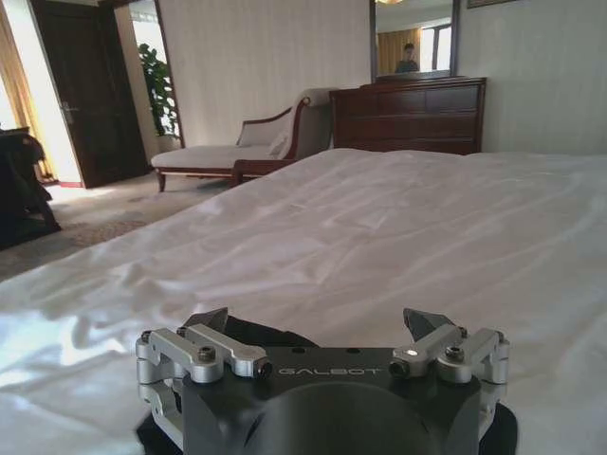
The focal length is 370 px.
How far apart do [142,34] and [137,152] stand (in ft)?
4.95

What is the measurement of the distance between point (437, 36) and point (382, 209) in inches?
108.59

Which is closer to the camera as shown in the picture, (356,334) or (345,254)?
(356,334)

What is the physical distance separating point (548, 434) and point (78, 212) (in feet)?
12.60

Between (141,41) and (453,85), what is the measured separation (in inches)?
160.21

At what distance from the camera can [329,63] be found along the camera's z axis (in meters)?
3.41

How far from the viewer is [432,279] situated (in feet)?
1.69

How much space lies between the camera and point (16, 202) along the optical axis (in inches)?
110.47

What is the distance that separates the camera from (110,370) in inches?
15.53

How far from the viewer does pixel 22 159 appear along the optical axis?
275.8 cm

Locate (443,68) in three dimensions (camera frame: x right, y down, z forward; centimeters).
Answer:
(116.8, -131.4, 299.0)

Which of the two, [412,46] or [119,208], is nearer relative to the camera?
[412,46]

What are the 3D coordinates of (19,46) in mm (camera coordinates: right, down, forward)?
(-2864, -1882, 3769)

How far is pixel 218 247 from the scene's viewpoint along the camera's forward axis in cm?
66.9

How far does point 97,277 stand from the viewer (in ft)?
1.88

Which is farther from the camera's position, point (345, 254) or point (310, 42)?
point (310, 42)

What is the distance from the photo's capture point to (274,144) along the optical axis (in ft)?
10.66
